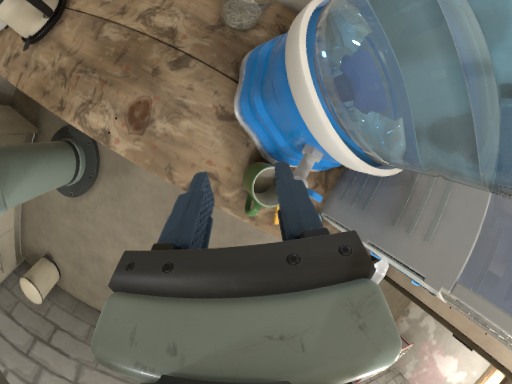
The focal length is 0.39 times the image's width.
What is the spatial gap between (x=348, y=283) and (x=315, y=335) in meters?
0.019

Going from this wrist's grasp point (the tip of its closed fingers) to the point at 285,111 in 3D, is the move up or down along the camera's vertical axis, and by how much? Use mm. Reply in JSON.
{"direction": "up", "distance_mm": 109}

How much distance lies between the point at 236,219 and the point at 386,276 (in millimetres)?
956

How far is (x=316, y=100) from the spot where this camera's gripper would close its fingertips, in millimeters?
122

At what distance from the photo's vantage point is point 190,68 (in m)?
0.355

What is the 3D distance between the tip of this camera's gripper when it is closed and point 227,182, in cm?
29.2

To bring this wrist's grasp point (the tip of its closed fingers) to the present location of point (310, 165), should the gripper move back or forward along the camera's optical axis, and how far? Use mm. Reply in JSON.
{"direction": "forward", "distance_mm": 139}

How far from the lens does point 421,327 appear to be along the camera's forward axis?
88.73 inches

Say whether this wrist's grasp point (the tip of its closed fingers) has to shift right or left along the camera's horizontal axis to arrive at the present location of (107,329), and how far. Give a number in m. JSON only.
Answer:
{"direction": "left", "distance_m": 0.036}

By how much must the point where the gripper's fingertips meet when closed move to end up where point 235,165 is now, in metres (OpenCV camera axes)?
(-0.035, -0.051, 0.282)

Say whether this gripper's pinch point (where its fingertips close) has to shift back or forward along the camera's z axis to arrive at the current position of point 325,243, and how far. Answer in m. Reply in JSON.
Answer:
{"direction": "back", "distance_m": 0.090}

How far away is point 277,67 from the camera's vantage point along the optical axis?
24.2 cm

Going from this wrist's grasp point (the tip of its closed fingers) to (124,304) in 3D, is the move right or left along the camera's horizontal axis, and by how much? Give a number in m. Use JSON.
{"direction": "left", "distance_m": 0.033}

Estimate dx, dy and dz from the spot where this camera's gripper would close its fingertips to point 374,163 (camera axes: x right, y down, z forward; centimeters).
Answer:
(19.3, -3.6, 11.3)

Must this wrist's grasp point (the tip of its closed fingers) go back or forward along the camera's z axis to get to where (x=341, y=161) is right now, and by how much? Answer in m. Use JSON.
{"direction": "forward", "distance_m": 0.090}

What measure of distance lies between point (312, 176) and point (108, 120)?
0.510 m

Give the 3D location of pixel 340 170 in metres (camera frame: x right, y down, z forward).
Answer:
(0.234, -0.060, 0.513)

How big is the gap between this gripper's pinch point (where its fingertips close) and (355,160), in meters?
0.151

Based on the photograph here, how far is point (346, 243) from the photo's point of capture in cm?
6.2

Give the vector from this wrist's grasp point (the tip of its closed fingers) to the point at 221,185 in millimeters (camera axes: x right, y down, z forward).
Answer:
(-67, -7, 285)
